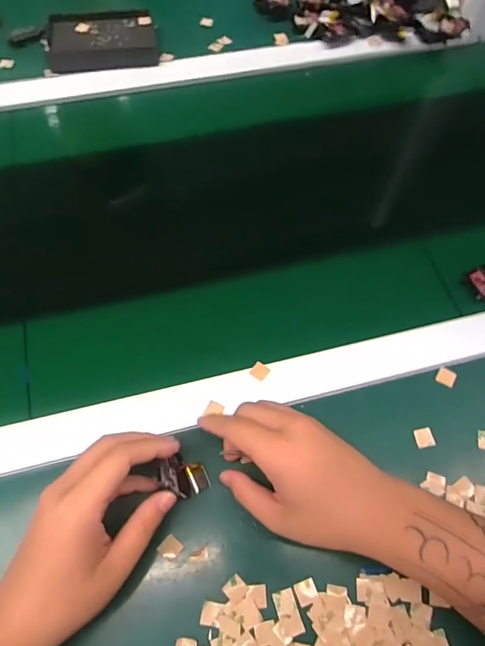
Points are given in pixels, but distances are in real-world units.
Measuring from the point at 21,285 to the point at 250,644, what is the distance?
1.904 feet

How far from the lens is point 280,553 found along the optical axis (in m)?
0.310

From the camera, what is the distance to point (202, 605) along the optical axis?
29.1 centimetres

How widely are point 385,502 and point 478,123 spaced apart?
73.7cm

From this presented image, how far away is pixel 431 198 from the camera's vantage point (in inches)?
33.12

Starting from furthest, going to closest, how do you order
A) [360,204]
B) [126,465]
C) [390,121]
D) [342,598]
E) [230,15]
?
[360,204] → [390,121] → [230,15] → [342,598] → [126,465]

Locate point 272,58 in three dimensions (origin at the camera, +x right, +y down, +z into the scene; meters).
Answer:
(0.040, -0.345, 0.602)

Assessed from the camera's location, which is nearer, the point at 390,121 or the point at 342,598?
the point at 342,598

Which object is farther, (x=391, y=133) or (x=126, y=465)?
(x=391, y=133)

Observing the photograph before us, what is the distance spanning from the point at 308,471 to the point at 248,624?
129mm

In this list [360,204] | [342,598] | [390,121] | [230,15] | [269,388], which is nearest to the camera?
[342,598]

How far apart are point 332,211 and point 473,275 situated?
55.0 centimetres

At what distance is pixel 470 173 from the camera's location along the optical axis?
77.4cm

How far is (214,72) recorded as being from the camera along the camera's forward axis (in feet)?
1.920

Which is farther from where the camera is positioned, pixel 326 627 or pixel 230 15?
pixel 230 15

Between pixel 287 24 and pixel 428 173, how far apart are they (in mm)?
370

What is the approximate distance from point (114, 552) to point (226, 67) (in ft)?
1.904

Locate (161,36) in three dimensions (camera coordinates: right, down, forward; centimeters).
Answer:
(-11.0, -38.5, 62.3)

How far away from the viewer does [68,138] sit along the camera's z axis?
1.732 ft

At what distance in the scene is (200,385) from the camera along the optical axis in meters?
0.371

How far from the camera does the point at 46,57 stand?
57.7 centimetres

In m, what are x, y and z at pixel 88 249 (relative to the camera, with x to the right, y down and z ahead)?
(-0.244, -0.112, 0.692)

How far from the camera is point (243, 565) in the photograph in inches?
12.02
